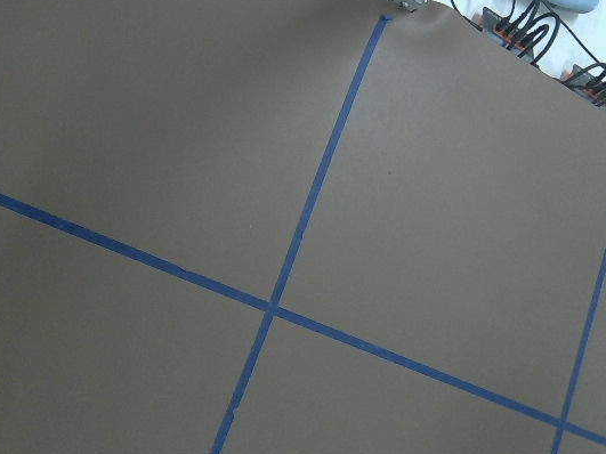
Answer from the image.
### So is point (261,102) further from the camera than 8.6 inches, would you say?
Yes

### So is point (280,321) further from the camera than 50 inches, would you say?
No

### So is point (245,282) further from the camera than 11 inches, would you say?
Yes

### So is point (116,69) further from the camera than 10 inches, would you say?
Yes

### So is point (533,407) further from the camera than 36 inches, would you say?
No

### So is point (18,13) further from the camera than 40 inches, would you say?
No

